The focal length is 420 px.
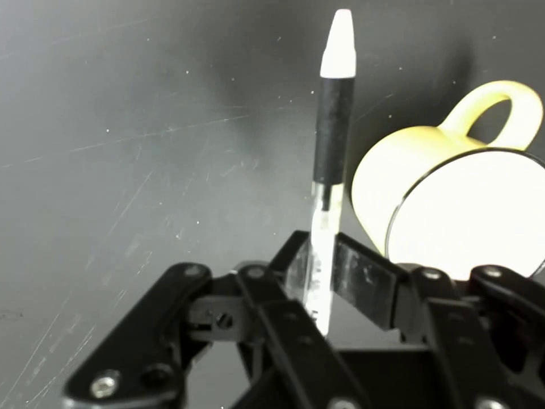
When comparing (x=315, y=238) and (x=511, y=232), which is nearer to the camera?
(x=315, y=238)

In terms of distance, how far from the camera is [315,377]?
0.254 feet

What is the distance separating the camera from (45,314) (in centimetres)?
31.5

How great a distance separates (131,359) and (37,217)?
243mm

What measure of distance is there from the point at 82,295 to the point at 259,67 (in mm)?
215

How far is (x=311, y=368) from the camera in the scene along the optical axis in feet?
0.262

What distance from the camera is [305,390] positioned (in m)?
0.075

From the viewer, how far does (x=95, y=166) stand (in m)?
0.278

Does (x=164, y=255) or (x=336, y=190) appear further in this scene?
(x=164, y=255)

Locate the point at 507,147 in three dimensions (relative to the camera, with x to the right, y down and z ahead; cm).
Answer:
(11.9, -2.9, 22.1)

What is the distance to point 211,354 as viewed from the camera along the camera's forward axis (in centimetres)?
10.1

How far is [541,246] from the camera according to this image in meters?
0.233

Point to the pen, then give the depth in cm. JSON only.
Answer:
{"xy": [332, 130], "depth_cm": 14.2}

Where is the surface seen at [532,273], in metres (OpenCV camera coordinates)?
(0.143, 0.038, 0.240)

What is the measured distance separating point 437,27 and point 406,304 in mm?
226

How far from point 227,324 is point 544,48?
29.0 cm

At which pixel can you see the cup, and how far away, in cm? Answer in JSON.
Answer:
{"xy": [389, 170], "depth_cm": 25.2}

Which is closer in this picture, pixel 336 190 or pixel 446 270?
pixel 336 190

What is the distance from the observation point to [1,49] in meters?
0.245
